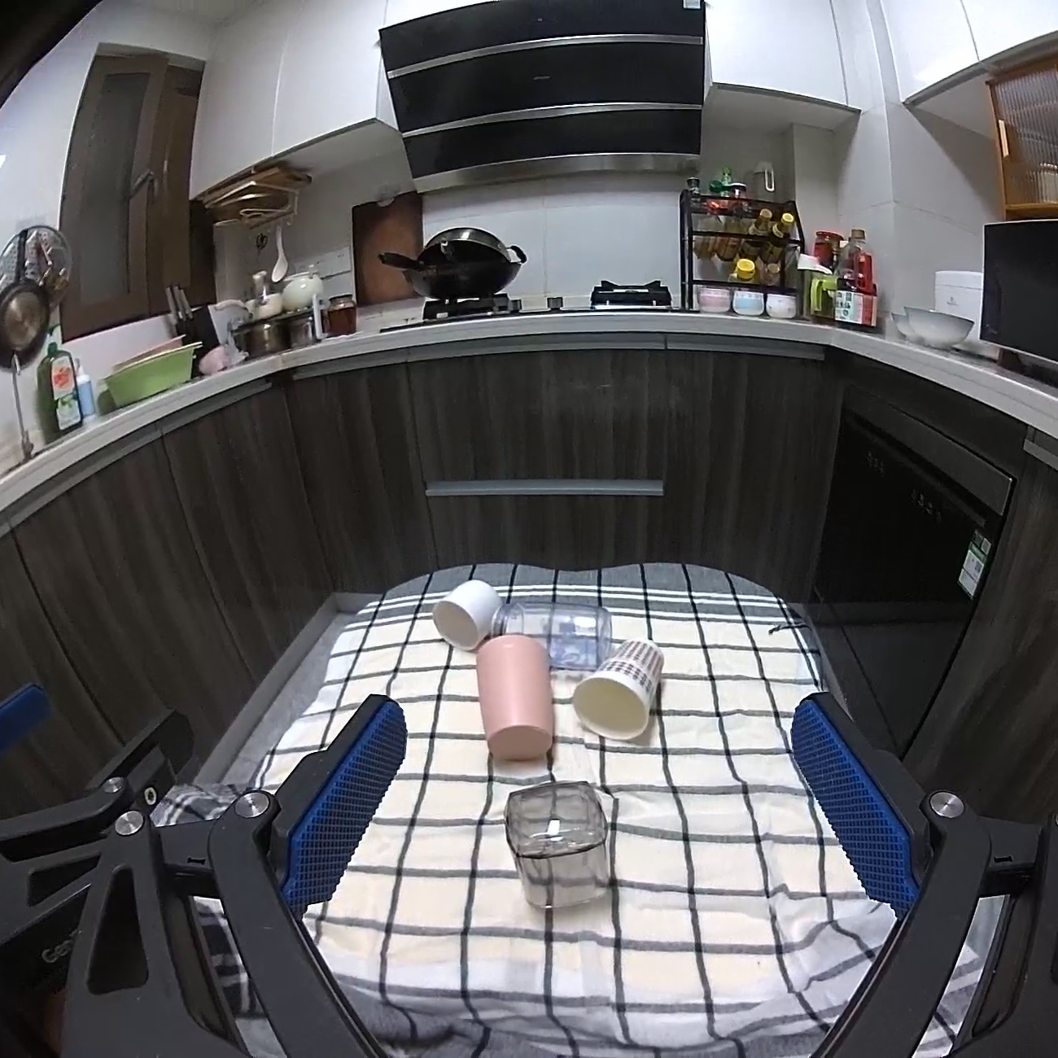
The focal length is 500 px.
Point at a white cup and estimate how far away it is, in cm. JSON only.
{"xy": [465, 614], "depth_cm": 55.6}
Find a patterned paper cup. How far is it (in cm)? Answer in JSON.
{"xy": [618, 688], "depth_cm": 44.3}
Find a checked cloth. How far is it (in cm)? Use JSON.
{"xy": [714, 782], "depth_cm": 41.0}
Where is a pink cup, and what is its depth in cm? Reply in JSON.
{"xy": [514, 697], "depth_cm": 43.7}
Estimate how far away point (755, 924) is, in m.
0.285
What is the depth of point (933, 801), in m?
0.068
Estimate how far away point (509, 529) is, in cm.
127.7
